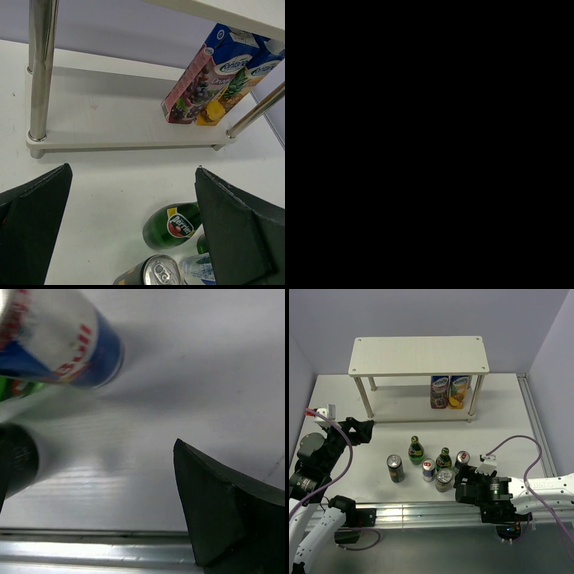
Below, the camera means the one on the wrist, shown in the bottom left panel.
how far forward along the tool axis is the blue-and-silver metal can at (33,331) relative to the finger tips around 0.005m
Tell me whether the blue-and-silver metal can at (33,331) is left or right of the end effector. left
